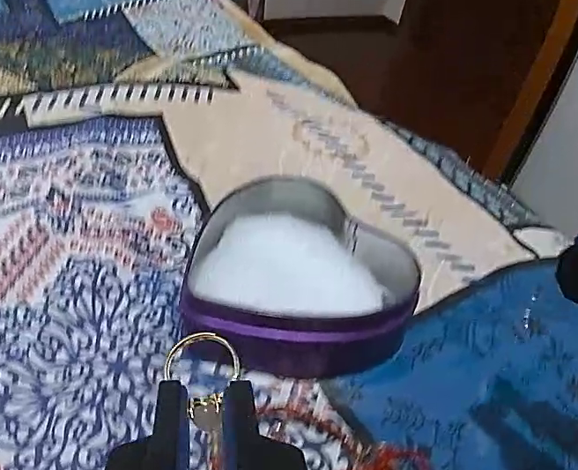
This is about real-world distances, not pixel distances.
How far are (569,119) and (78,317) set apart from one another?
1.222 m

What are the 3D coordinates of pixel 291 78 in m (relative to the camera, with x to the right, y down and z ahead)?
(0.005, -0.170, 0.577)

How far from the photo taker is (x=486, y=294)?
0.861 ft

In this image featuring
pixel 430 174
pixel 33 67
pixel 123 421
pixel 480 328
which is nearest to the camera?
pixel 123 421

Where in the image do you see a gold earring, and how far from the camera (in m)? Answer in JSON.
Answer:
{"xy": [203, 352], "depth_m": 0.216}

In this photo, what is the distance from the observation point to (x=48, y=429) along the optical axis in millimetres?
168

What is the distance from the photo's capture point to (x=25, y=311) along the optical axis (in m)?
0.208

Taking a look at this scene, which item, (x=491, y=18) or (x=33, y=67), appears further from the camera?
(x=491, y=18)

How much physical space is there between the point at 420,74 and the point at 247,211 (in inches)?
77.11

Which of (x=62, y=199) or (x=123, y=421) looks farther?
(x=62, y=199)

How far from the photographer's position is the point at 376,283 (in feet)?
0.797

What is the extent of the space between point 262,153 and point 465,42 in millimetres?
1872

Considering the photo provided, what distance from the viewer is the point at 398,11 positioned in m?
2.163

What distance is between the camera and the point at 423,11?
2044 millimetres

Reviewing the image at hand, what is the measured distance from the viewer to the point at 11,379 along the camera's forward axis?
0.594 ft

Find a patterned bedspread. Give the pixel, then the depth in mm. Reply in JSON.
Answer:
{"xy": [49, 242], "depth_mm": 239}

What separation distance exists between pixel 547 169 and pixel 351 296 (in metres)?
1.177

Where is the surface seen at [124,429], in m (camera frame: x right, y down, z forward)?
(-0.057, 0.069, 0.177)

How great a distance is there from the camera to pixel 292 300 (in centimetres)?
22.3
